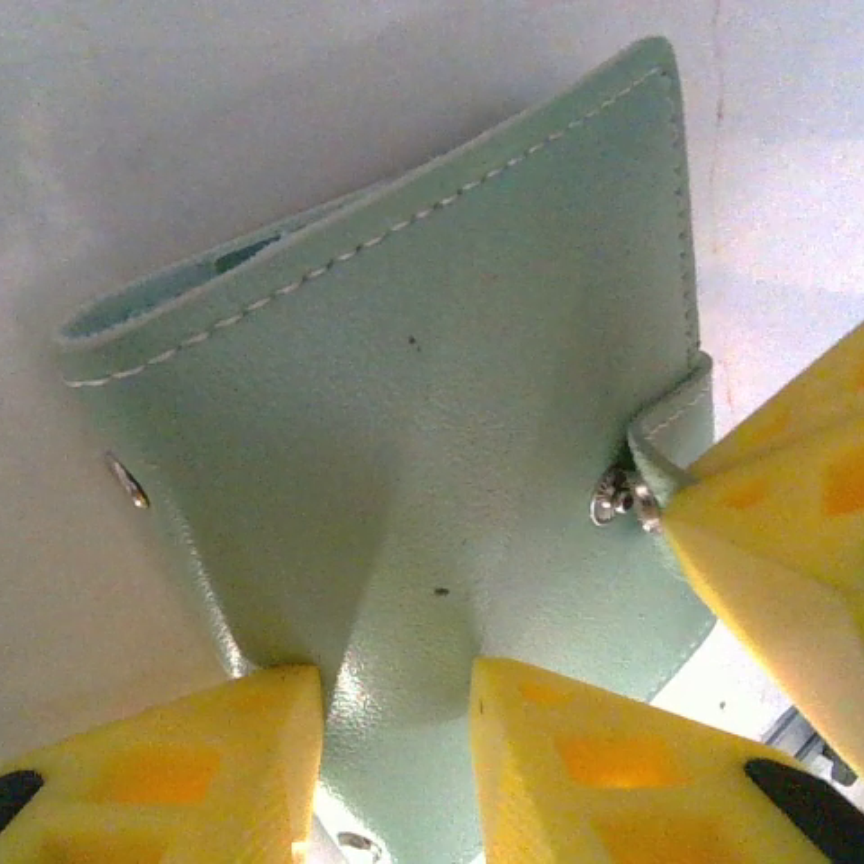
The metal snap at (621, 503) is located 4.1 cm from the end effector's fingertips.
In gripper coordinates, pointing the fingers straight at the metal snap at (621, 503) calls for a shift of 3.2 cm right and 2.0 cm up.
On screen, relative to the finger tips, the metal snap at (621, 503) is higher.
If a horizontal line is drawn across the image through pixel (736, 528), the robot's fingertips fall below it.
